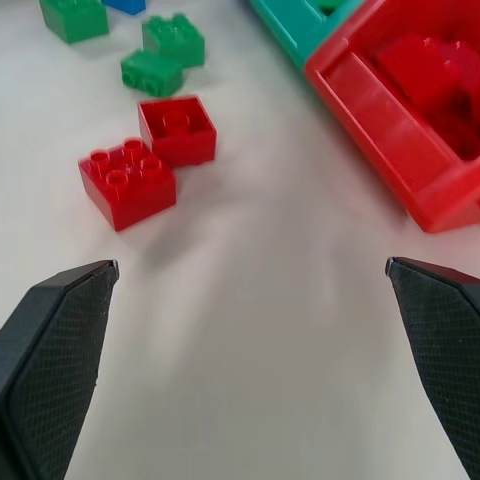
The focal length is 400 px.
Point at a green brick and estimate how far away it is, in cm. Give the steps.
Position in the image: (174, 39)
Endpoints: (143, 43), (204, 39)
Size in pixels = √((204 - 143)² + (43 - 39)²) = 61 px
Physical size ≈ 3.9 cm
Depth = focal length × physical size / size in pixels = 400 × 3.9 / 61 = 25.6 cm
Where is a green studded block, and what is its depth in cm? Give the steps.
Position in the image: (154, 74)
Endpoints: (121, 62), (181, 85)
Size in pixels = √((181 - 121)² + (85 - 62)²) = 64 px
Physical size ≈ 3.6 cm
Depth = focal length × physical size / size in pixels = 400 × 3.6 / 64 = 22.5 cm
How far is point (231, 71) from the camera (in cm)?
25.8
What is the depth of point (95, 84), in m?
0.235
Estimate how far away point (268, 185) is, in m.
0.199
